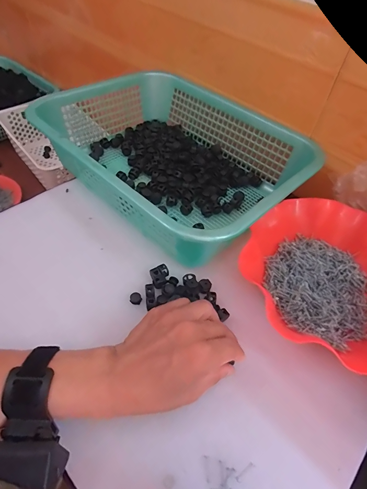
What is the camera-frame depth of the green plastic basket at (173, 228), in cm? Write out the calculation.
Edge pixels: (43, 97), (226, 245)
Physical size across the line of sight: about 36.9 cm
Size in pixels = sqrt((226 - 43)^2 + (245 - 97)^2) = 235 px
Focal length: about 300 px
Distance from the camera = focal length * physical size / size in pixels = 300 * 36.9 / 235 = 47.1 cm
